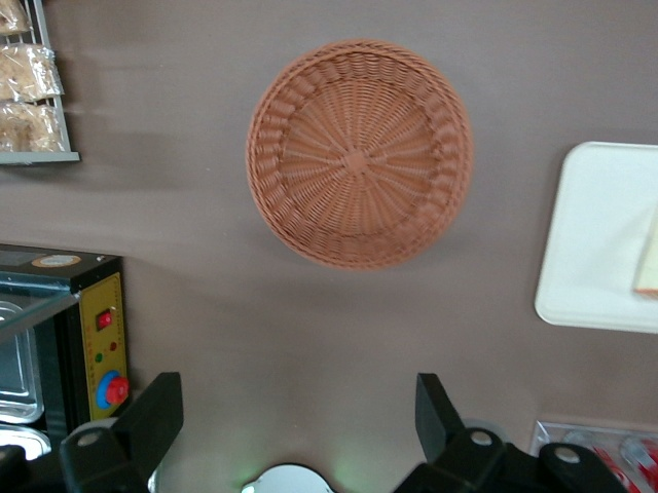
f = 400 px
> I want to know how far the point at column 570, row 319 is from the point at column 577, row 423. Answer in centimeters.
18.8 cm
> Give the depth of the point at column 173, row 23 relative to the camera. Answer in centimeters.
54.8 cm
> Which is nearer to us in this shot, the point at column 577, row 423 or the point at column 522, row 84?
The point at column 522, row 84
> closer one? the point at column 193, row 383 / the point at column 142, row 59
The point at column 142, row 59
> For this image, determine the depth of the point at column 638, row 299. Answer in centimeters.
58.5 cm
> What's the depth to the point at column 570, row 319? Answer in centimeters.
60.1 cm
> need distance the point at column 193, row 383 to the point at column 522, row 84
Answer in centimeters.
69.1 cm
